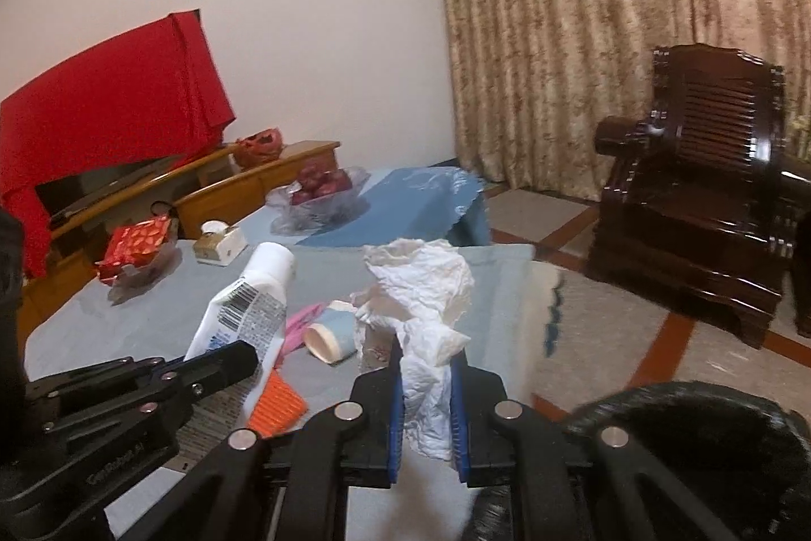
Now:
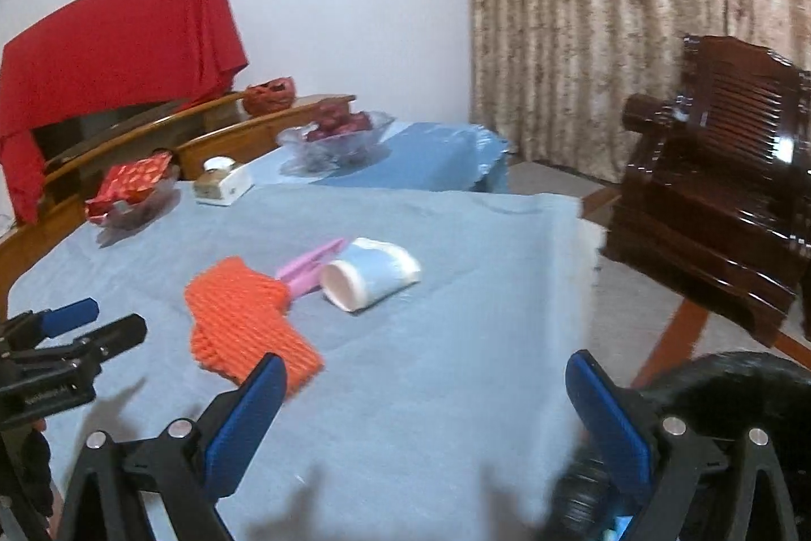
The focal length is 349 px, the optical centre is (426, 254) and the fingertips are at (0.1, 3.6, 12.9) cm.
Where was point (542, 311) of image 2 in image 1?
[486, 359]
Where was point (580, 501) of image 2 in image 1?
[491, 511]
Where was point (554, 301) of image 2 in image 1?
[495, 350]
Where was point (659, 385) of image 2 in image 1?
[580, 416]
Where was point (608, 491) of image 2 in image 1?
[514, 505]
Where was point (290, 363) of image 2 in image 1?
[281, 408]
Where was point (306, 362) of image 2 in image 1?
[293, 407]
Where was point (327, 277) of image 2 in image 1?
[308, 337]
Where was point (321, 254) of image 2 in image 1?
[305, 316]
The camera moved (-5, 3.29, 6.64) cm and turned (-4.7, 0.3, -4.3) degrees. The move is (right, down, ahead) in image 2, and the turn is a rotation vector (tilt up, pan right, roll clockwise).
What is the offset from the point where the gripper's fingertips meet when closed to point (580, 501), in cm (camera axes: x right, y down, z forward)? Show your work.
Match in image 1: (491, 511)
Lens distortion: too large to triangulate
Depth by eye ≈ 13.8 cm
Right of the camera ≈ 8.2 cm
Down from the camera ≈ 13.2 cm
Offset = (right, down, depth) − fingertips = (8.2, 13.2, 13.8) − (0.1, 3.6, 12.9) = (8.1, 9.6, 0.9) cm
Would closing now pinch that exact spot? no
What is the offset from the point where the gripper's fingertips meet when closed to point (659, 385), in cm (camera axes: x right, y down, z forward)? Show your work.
Match in image 1: (580, 416)
Lens distortion: too large to triangulate
Depth by eye ≈ 19.1 cm
Right of the camera ≈ 16.2 cm
Down from the camera ≈ 9.1 cm
Offset = (right, down, depth) − fingertips = (16.2, 9.1, 19.1) − (0.1, 3.6, 12.9) = (16.1, 5.5, 6.2) cm
Would closing now pinch that exact spot? no
